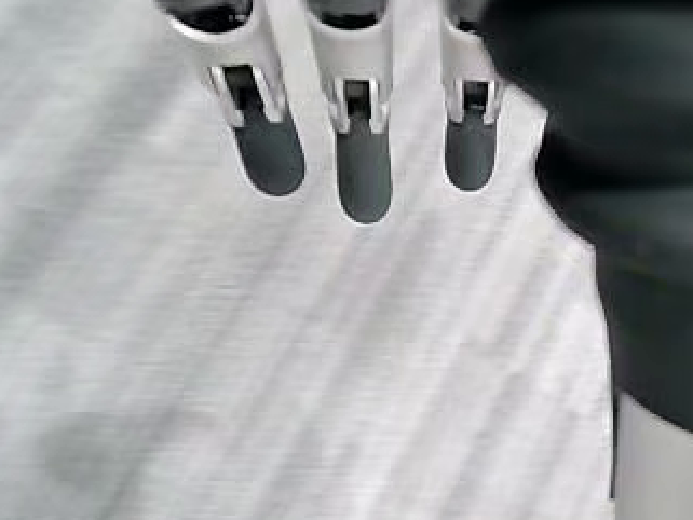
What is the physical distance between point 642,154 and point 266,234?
555mm

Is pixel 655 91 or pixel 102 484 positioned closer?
pixel 655 91

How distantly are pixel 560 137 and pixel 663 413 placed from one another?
41 millimetres

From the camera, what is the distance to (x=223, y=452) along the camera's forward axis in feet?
1.920

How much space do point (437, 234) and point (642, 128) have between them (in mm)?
595

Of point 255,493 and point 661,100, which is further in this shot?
point 255,493

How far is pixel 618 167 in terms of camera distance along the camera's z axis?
68mm

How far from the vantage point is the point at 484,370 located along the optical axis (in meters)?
0.655

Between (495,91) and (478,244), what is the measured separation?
1.664ft

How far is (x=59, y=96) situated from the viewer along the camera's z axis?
0.577m

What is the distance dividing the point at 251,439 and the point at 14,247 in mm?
233

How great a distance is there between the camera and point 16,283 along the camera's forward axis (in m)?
0.560

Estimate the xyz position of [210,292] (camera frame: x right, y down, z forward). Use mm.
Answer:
(-112, 29, 594)

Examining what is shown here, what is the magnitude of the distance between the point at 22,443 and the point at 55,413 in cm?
3.0

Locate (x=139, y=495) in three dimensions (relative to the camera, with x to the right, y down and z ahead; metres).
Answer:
(-0.166, 0.194, 0.567)

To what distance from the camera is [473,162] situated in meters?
0.199

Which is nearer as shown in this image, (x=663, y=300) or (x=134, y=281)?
(x=663, y=300)

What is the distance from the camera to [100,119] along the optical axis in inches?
22.96

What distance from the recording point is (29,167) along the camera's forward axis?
1.863 ft

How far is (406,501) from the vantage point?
0.622 meters

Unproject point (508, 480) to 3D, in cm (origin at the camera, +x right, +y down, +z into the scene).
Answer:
(16.8, 23.0, 65.3)
